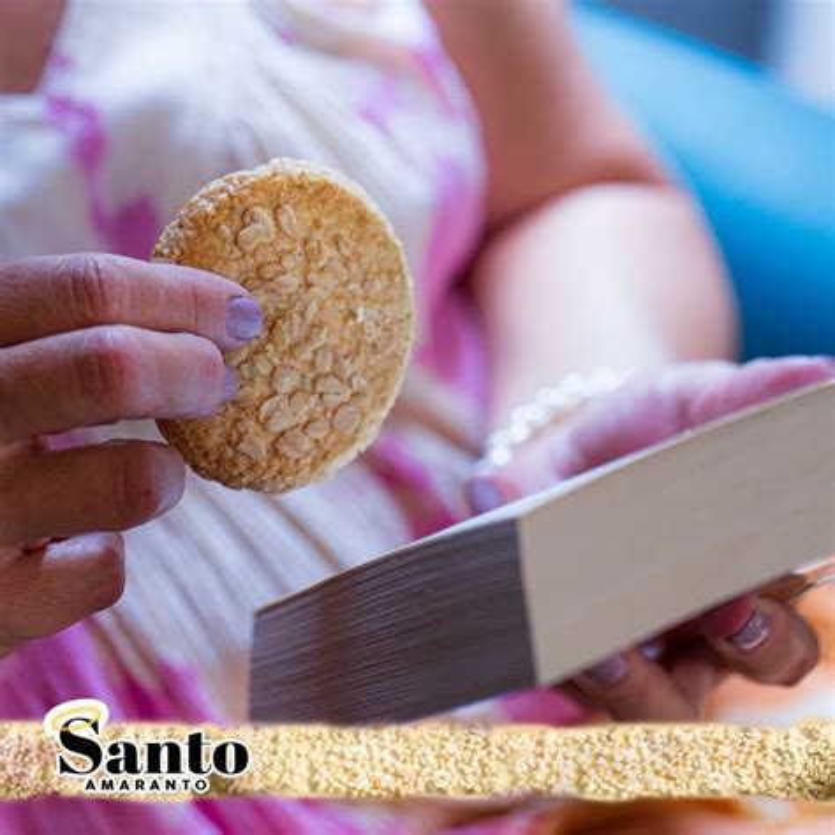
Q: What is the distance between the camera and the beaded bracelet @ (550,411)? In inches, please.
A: 25.4 in
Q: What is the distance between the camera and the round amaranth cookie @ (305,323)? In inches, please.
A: 19.3 in
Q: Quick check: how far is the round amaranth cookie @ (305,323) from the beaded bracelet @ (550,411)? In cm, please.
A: 17.3 cm
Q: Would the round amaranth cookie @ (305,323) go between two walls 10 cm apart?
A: Yes
